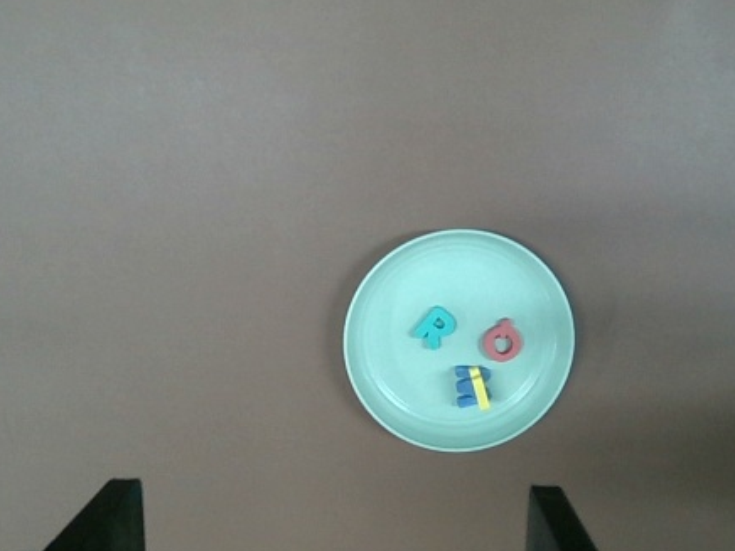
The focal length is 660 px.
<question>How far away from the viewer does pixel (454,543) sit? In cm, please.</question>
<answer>approximately 63 cm</answer>
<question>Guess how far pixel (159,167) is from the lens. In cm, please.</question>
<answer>approximately 56 cm</answer>
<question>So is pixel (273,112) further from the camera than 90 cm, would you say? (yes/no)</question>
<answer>no</answer>
